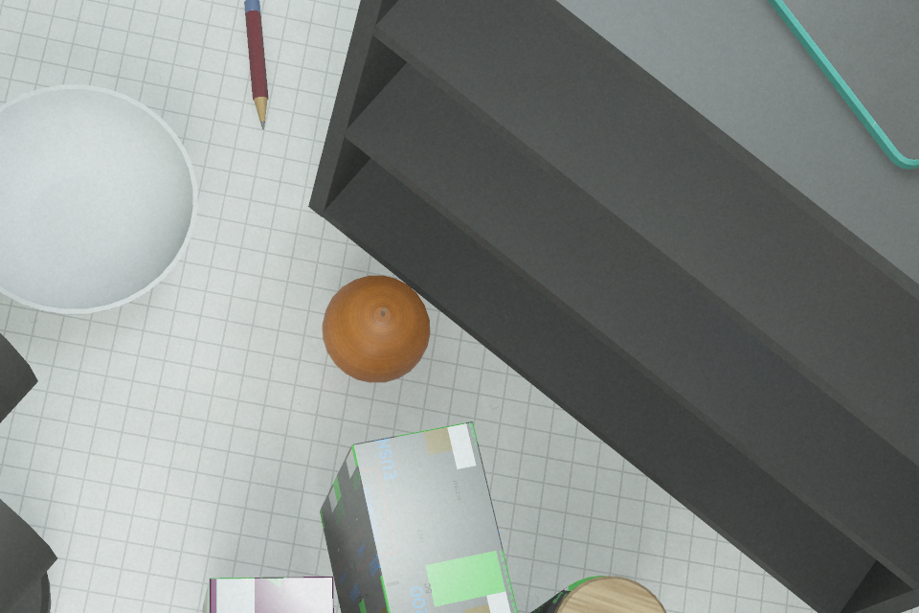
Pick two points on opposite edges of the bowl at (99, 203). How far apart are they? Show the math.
Real size ≈ 14.4 cm
Endpoints: (99, 87), (99, 311)
Size in pixels = 311 - 87 = 224 px
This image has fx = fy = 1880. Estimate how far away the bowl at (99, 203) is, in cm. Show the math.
Distance from the camera = focal length * real size / size in pixels = 1880 * 14.4 / 224 = 120.9 cm
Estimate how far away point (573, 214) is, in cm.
110.5
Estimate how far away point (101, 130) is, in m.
1.211
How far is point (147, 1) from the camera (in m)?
1.265
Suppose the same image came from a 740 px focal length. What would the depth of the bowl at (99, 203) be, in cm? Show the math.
Distance from the camera = focal length * real size / size in pixels = 740 * 14.4 / 224 = 47.6 cm
